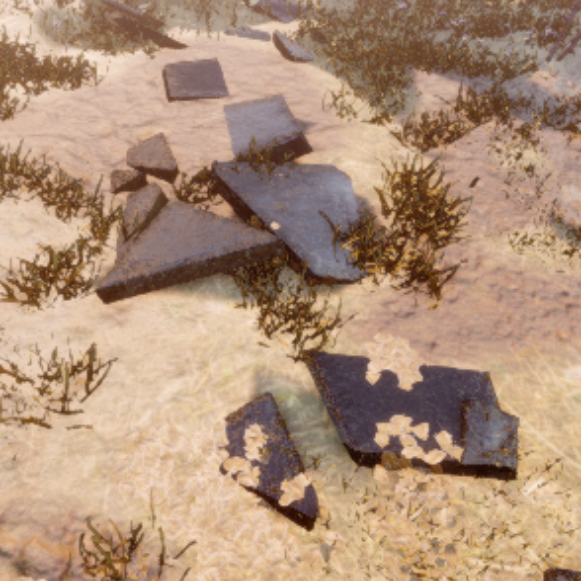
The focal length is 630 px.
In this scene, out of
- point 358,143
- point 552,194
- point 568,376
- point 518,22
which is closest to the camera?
point 568,376

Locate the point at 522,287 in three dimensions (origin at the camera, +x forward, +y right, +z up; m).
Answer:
(6.97, 2.49, 0.06)

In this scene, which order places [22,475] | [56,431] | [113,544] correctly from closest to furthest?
[113,544], [22,475], [56,431]

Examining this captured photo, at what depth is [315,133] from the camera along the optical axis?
940 centimetres

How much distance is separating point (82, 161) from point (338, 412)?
519cm

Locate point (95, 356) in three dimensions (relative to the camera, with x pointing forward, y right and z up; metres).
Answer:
(5.96, -1.85, -0.60)

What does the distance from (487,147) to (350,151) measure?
6.64 ft

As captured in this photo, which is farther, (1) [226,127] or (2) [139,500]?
(1) [226,127]

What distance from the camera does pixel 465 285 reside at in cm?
695

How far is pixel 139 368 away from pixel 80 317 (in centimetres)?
95

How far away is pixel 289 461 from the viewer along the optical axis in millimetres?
5015

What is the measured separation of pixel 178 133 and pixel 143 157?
930 millimetres

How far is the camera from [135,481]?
505cm

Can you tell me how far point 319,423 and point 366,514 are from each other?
34.0 inches

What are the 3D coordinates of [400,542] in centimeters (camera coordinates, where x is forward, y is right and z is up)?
(476, 78, -179)

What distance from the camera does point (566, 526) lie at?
15.9 ft

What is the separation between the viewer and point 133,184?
8.01 m

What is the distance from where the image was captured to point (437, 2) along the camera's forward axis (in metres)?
14.4

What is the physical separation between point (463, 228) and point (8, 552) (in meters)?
5.92

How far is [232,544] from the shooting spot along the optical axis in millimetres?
4674

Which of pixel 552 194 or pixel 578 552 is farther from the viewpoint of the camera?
pixel 552 194

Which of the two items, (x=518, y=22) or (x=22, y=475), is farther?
(x=518, y=22)

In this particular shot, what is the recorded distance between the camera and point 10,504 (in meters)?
4.80
